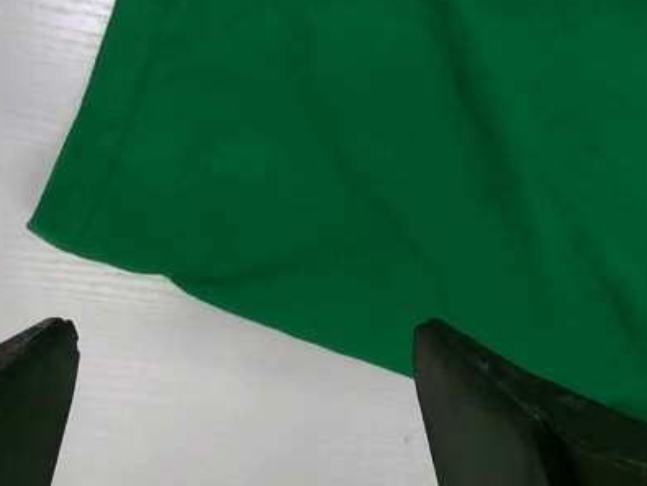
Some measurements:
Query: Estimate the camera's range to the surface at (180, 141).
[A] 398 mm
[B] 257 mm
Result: B
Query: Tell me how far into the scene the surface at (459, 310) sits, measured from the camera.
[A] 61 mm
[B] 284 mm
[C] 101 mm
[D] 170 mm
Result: B
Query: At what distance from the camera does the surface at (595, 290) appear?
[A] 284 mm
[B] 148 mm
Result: A
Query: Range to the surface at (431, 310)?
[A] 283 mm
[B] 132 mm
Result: A
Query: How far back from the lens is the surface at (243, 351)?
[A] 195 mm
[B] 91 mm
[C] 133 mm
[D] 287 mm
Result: D
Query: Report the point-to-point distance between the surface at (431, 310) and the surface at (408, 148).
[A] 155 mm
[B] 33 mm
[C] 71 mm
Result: C
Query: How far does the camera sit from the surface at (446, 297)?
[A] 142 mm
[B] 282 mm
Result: B
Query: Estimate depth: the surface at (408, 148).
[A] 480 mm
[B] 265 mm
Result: B
